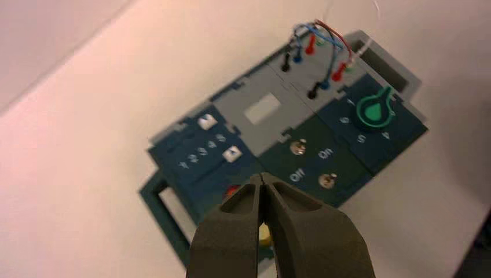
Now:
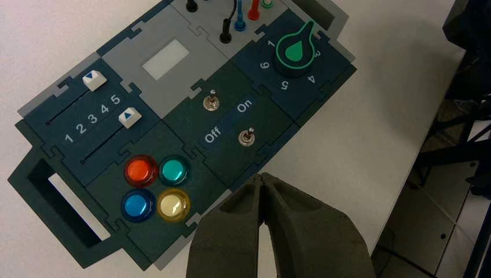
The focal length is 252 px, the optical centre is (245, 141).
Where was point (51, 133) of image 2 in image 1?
[171, 159]
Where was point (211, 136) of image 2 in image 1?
[296, 176]
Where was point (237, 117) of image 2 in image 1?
[319, 162]
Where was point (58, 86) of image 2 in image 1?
[179, 123]
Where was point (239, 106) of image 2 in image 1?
[321, 153]
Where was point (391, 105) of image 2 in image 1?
[459, 161]
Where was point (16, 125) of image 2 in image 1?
[149, 151]
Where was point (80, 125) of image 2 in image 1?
[193, 156]
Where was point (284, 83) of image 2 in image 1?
[360, 136]
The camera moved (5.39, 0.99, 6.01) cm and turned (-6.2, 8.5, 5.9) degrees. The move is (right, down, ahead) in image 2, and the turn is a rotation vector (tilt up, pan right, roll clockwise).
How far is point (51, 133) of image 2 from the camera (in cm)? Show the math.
Match in image 1: (171, 159)
Lens distortion: small
Corrected for the turn = (171, 159) rotated by (6.2, -8.5, -5.9) degrees = (130, 142)
Shift in x = 130 - 51 = 79 px
Pixels from centre = 130 - 245 = -115 px
Depth = (focal length * move right - pixels from centre * move ahead) / shift = (252 * 5.39 - (-115) * 6.01) / 79 = (1358.28 - (-691.15)) / 79 = 2049.43 / 79 = 25.9 cm
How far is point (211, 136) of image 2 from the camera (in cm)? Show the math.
Match in image 1: (296, 176)
Lens distortion: small
Corrected for the turn = (296, 176) rotated by (6.2, -8.5, -5.9) degrees = (260, 145)
Shift in x = 260 - 211 = 49 px
Pixels from centre = 260 - 245 = 15 px
Depth = (focal length * move right - pixels from centre * move ahead) / shift = (252 * 5.39 - 15 * 6.01) / 49 = (1358.28 - 90.15) / 49 = 1268.13 / 49 = 25.9 cm
